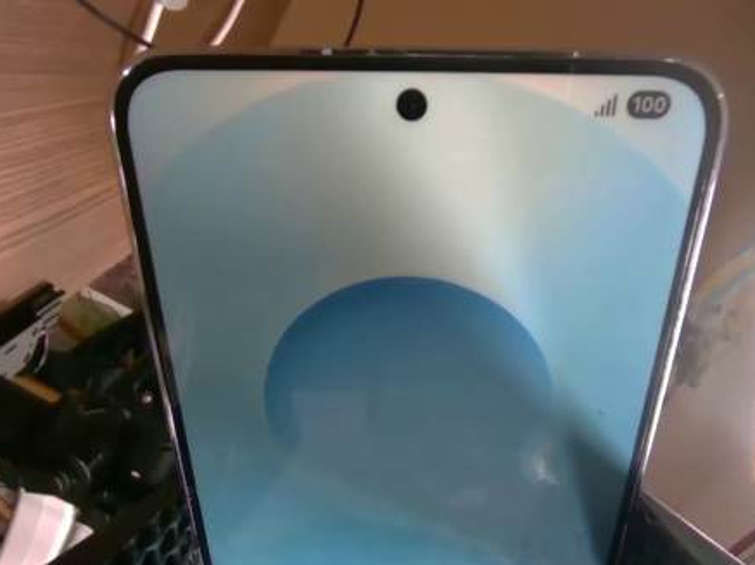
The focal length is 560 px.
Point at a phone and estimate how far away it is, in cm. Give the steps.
Position in the image: (417, 215)
Edges: (152, 336), (676, 336)
Apparent span = 676 - 152 = 524 px
True span ~ 7.1 cm
Distance from the camera = focal length * true span / apparent span = 560 * 7.1 / 524 = 7.6 cm
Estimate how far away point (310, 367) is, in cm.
7.9
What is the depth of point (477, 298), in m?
0.07
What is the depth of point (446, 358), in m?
0.08
